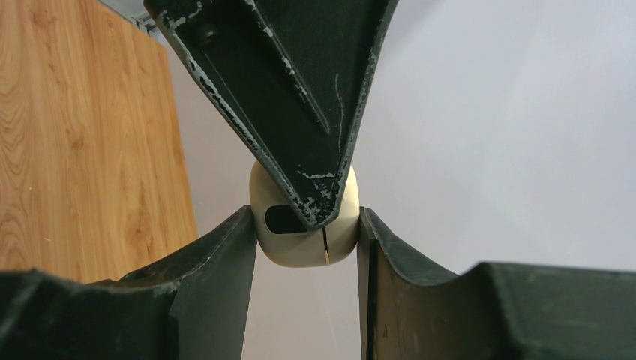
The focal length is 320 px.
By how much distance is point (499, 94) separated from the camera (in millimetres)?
556

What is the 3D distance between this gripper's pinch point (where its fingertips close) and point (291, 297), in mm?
500

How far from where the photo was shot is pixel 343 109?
104 millimetres

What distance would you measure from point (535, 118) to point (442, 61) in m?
0.186

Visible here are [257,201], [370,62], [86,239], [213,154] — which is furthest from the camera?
[213,154]

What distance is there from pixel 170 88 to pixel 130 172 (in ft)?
0.853

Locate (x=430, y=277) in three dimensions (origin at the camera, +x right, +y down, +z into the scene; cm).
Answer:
(2.5, 2.2, 7.0)

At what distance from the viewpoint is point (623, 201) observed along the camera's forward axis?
19.65 inches

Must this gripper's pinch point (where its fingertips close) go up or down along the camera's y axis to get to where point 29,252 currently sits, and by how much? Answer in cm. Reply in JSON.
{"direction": "down", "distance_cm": 6.7}

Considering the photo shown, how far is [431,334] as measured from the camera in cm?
5.4

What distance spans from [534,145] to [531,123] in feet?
0.128

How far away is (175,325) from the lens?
0.064 meters

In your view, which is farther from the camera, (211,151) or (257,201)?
(211,151)

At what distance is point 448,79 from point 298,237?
552 mm

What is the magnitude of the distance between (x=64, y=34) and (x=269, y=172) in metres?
0.576

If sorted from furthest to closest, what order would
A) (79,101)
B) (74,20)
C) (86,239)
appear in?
(74,20) > (79,101) > (86,239)

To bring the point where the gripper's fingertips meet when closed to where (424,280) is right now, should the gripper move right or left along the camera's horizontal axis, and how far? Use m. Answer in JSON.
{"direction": "right", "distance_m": 0.029}

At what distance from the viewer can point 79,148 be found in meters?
0.462

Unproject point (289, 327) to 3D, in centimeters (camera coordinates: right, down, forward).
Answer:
(-4.6, 27.8, 59.8)

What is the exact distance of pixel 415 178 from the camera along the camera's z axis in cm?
57.2

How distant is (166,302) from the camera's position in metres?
0.062

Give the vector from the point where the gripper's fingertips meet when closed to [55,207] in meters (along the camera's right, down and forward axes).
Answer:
(-0.326, 0.019, 0.258)

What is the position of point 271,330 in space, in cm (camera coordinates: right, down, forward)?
(-8.1, 28.8, 60.6)

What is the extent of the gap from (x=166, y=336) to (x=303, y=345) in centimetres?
59.3

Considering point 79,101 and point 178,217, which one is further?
point 178,217

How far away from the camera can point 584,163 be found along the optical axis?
1.695 feet

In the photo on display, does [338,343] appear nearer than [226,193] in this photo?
Yes
